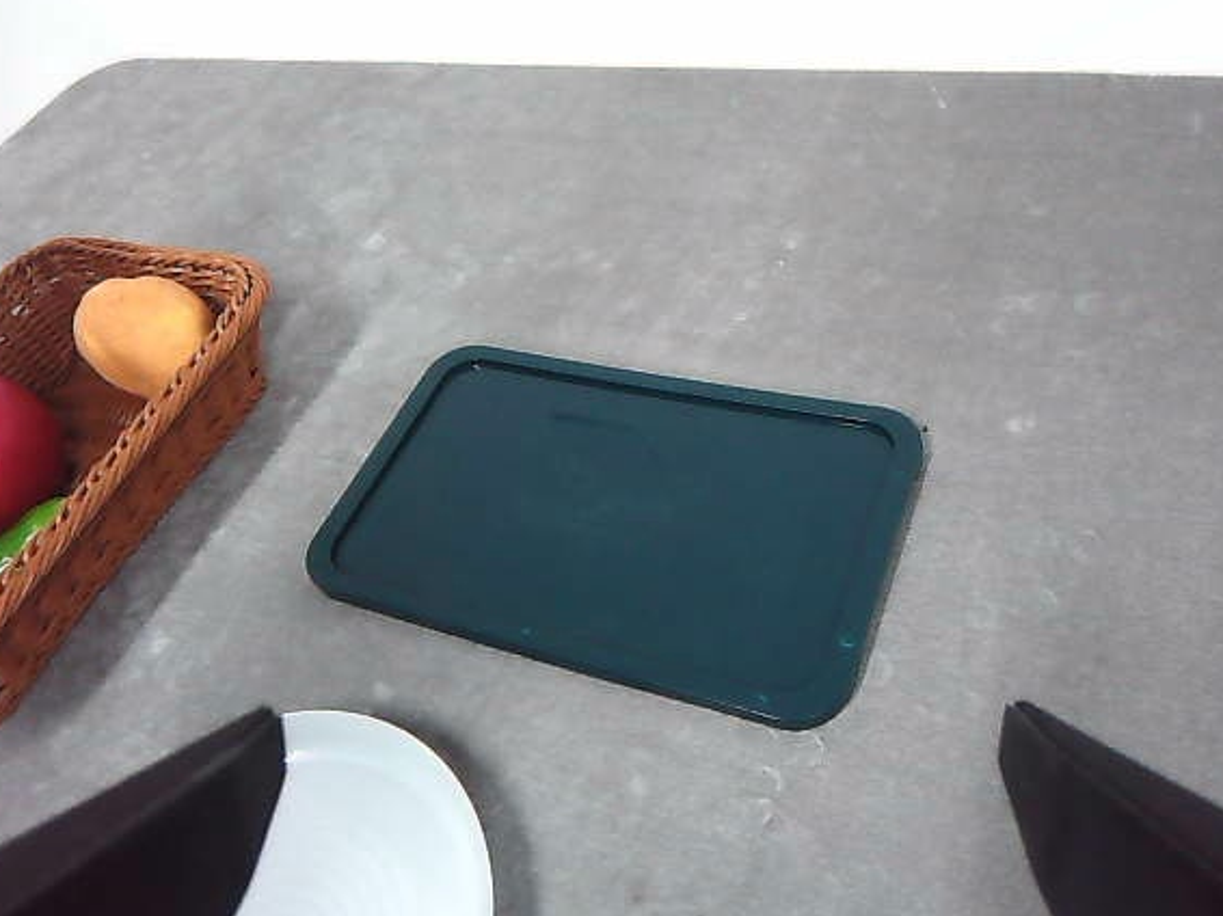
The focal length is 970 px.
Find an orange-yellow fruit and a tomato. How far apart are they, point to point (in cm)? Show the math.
Orange-yellow fruit: pixel (137, 327), depth ≈ 50.3 cm
Tomato: pixel (3, 463), depth ≈ 48.3 cm
Offset across the image ≈ 9.0 cm
Depth offset = 50.3 − 48.3 = 2.0 cm
Straight-line distance = √(offset across the image² + depth offset²) = √(9.0² + 2.0²) = 9.2 cm
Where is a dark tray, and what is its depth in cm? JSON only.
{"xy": [683, 539], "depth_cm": 43.2}
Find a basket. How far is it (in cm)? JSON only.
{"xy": [137, 450], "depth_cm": 46.0}
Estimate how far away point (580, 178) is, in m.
0.618
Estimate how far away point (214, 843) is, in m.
0.106
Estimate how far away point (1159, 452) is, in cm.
41.5
